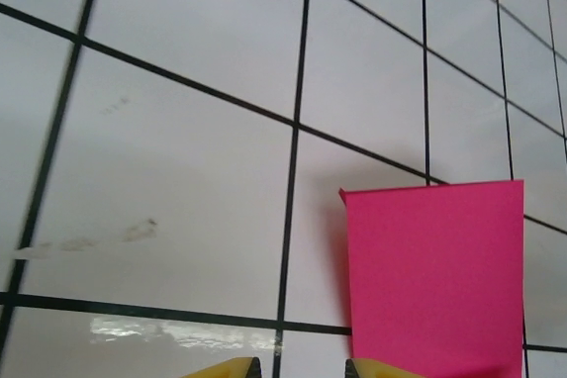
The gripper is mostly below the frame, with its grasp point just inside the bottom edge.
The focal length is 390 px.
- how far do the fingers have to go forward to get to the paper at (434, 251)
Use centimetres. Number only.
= 9.6
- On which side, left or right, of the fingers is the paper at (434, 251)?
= right
